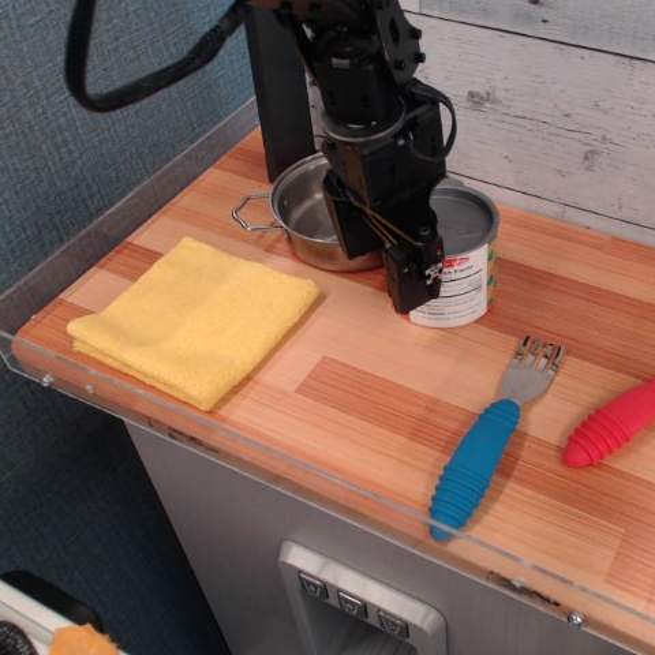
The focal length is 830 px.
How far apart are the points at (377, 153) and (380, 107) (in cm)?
2.6
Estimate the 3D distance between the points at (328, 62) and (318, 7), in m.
0.05
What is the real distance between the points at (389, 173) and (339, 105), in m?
0.04
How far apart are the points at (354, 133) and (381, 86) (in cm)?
2.5
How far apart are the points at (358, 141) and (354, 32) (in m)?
0.05
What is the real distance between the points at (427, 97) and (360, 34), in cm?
4.5
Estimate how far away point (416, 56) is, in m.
0.39
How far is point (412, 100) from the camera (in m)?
0.40
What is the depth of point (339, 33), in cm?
37.3
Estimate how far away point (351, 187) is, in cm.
42.6
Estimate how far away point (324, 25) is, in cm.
34.3
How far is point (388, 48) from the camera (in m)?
0.35
